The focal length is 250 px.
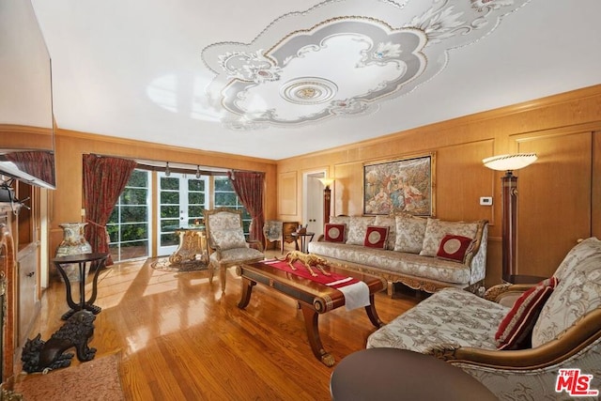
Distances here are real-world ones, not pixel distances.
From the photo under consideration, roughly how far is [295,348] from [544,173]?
3.43 m

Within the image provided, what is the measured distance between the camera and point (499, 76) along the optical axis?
8.04 feet

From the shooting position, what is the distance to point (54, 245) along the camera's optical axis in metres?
4.16

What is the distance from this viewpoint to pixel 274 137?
15.4ft

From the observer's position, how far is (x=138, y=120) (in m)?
3.68

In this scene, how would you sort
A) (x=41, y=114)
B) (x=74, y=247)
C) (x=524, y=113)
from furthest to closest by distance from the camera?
(x=74, y=247), (x=524, y=113), (x=41, y=114)

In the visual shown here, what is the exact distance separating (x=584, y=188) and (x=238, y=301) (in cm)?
411

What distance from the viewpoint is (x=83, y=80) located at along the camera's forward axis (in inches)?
97.6

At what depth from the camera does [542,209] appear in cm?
300

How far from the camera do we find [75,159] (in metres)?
4.32

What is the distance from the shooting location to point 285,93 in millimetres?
2797

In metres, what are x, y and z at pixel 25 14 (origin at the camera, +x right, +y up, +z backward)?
(-1.27, 0.86, -1.17)

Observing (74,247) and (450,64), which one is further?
(74,247)

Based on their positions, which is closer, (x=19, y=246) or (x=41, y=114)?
(x=41, y=114)

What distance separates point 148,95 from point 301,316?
2977mm

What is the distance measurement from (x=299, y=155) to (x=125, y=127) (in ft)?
11.8

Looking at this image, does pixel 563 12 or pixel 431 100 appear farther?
pixel 431 100

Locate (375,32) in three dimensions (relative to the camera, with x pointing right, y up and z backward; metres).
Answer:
(0.53, 1.20, -1.81)

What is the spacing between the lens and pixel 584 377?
2.83 feet

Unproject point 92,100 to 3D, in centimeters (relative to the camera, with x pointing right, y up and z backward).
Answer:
(-245, 117, -297)

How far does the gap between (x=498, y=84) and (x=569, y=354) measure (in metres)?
2.69

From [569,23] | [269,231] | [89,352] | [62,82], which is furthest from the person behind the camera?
[269,231]

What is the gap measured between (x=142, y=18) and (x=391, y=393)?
243 cm
